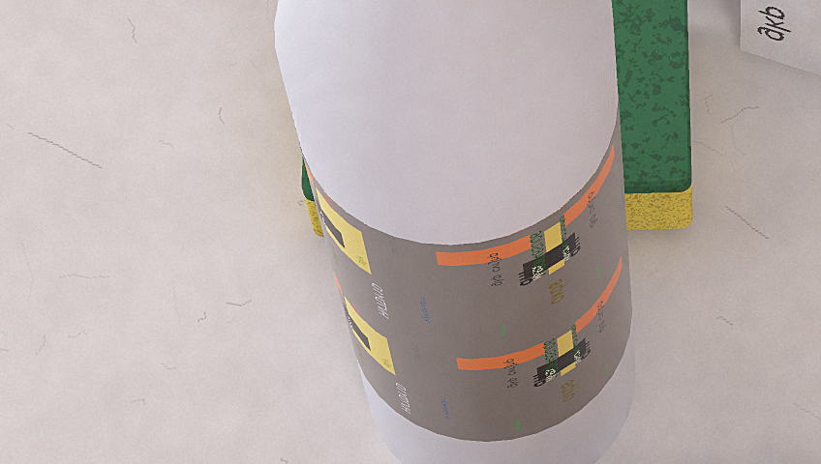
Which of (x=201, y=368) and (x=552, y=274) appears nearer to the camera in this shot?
(x=552, y=274)

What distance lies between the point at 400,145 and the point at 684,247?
0.21 m

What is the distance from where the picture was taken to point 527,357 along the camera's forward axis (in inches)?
27.40

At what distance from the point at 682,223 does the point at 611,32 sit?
0.617 feet

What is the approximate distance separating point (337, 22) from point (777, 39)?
253mm

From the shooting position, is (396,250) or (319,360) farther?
(319,360)

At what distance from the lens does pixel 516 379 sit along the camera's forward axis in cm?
70.5

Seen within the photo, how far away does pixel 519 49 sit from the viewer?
1.955 feet

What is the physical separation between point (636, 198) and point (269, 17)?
0.14 m

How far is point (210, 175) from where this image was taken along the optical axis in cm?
83.0

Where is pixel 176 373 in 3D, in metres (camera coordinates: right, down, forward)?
(-0.067, 0.040, 0.800)

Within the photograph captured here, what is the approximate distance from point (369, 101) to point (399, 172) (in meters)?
0.02

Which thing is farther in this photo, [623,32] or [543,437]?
[623,32]

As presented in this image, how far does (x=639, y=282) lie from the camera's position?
799mm

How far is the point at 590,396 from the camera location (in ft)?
2.42

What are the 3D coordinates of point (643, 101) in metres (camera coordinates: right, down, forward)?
(0.066, -0.037, 0.794)

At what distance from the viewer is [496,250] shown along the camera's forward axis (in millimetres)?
645

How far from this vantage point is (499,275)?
65.5cm

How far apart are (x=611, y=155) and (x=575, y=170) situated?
0.88 inches

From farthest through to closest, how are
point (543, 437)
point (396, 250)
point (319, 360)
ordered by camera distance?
point (319, 360)
point (543, 437)
point (396, 250)

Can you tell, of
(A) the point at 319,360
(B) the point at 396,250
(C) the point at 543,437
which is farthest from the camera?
(A) the point at 319,360

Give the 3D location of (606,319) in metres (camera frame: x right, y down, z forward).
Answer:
(0.050, 0.022, 0.712)

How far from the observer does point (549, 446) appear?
2.449 ft
